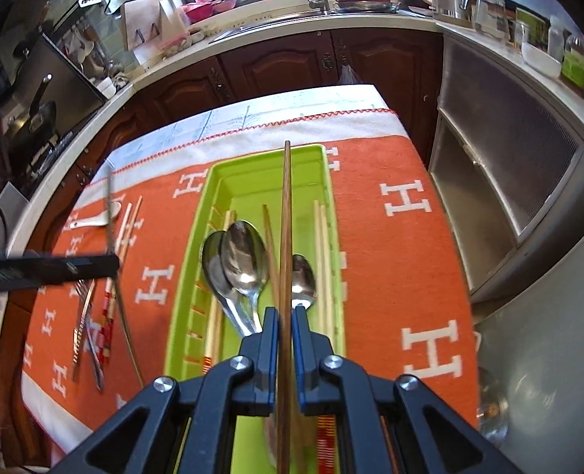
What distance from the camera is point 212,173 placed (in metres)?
0.238

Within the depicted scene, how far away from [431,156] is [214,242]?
3.210ft

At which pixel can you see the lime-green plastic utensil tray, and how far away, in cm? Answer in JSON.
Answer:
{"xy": [218, 173], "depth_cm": 24.8}

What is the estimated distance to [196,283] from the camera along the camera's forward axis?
0.184 meters

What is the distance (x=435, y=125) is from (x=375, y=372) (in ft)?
3.236

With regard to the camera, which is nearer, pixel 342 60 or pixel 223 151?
pixel 223 151

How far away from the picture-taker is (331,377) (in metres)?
0.072

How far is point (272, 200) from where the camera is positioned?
25.7cm

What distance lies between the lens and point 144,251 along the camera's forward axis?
0.863 feet

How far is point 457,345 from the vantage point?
142 mm

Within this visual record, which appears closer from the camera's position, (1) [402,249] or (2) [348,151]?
(1) [402,249]

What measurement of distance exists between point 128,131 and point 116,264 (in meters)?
0.806

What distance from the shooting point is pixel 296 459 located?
0.115m

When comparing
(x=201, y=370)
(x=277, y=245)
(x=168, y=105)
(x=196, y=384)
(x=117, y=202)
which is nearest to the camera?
(x=196, y=384)

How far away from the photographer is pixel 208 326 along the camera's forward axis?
186 millimetres

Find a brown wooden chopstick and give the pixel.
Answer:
(285,230)

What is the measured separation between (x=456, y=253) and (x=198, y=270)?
223 millimetres

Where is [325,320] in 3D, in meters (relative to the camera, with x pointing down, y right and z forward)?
(0.061, 0.025, 0.172)

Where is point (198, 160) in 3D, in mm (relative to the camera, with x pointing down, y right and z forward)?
(-118, -141, 343)
